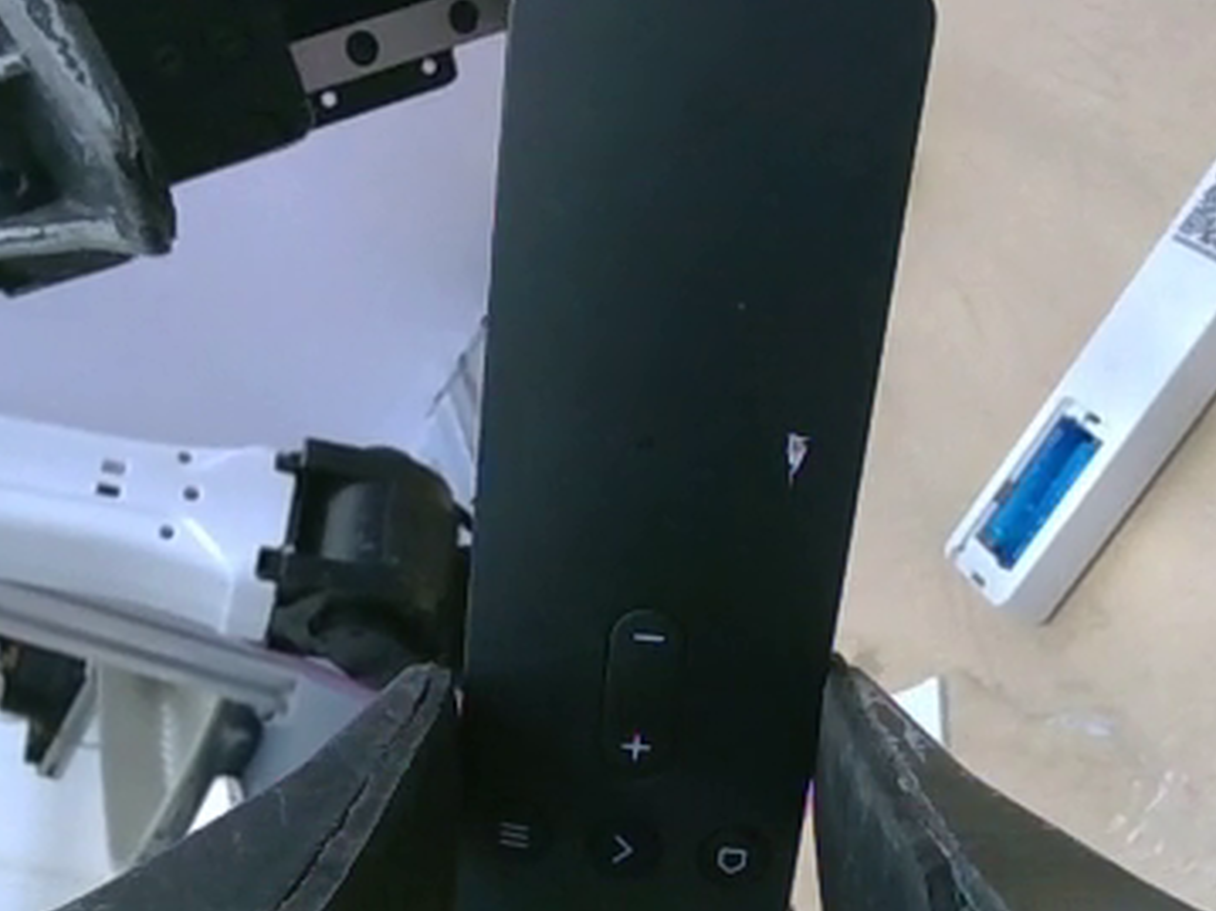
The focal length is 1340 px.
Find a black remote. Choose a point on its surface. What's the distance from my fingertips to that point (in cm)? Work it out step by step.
Where the fingertips would meet: at (640, 686), depth ≈ 14.9 cm
Black remote: at (713, 106), depth ≈ 11.9 cm
Ahead = object depth − fingertip depth = 11.9 − 14.9 = -3.0 cm
Right of the fingertips ≈ 0.7 cm
Down from the fingertips ≈ -5.5 cm
Total distance = √(ahead² + right² + down²) = √((-3.0)² + 0.7² + (-5.5)²) = 6.3 cm
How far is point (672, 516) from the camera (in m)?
0.13
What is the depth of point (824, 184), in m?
0.12
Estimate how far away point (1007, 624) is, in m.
0.41
